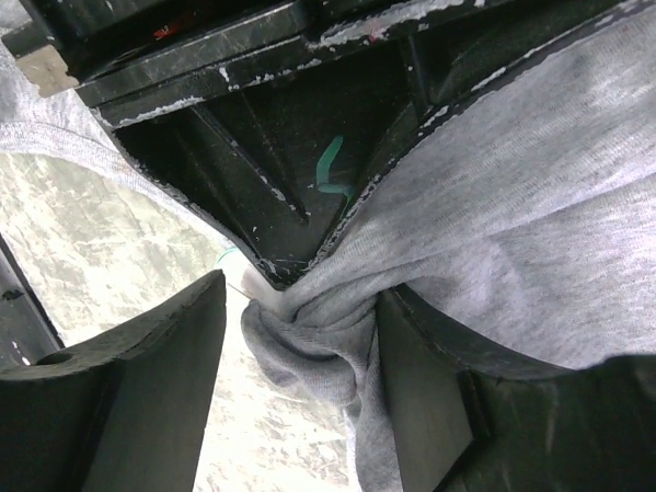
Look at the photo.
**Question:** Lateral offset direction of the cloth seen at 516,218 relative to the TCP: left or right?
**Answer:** Right.

